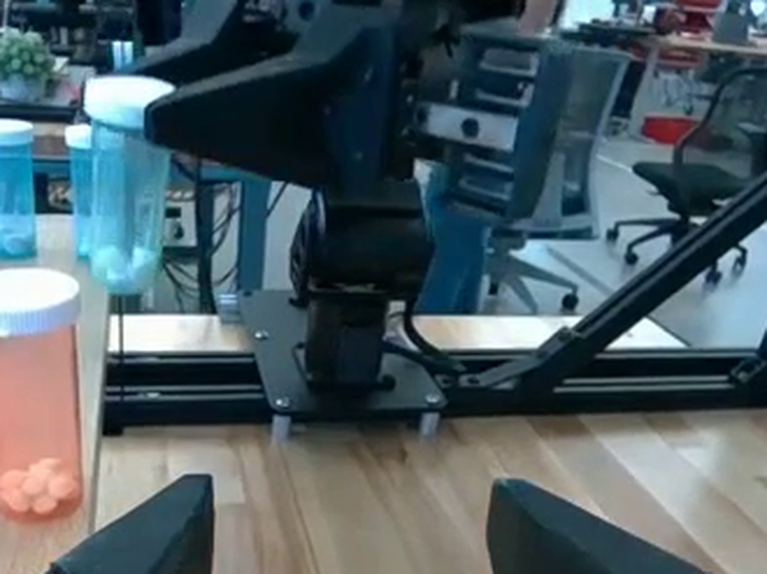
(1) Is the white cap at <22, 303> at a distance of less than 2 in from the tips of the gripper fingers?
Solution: No
